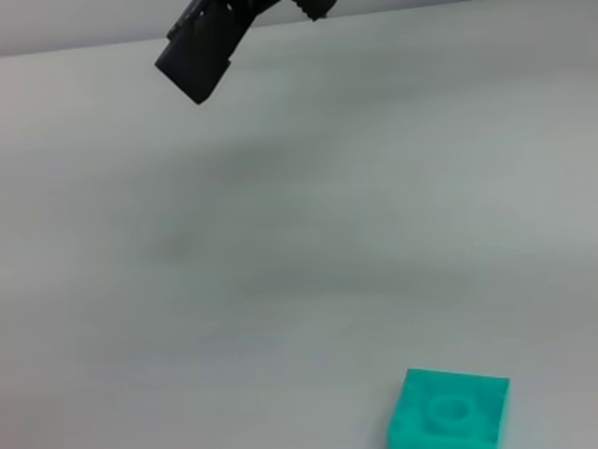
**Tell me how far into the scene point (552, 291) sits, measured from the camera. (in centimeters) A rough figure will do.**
about 34 centimeters

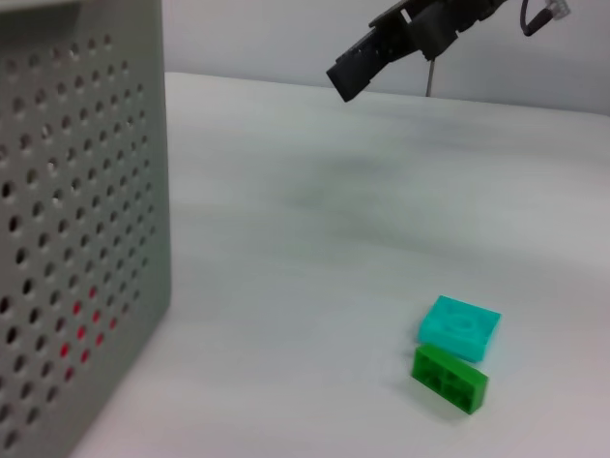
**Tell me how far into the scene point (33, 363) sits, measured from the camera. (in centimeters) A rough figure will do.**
about 18 centimeters

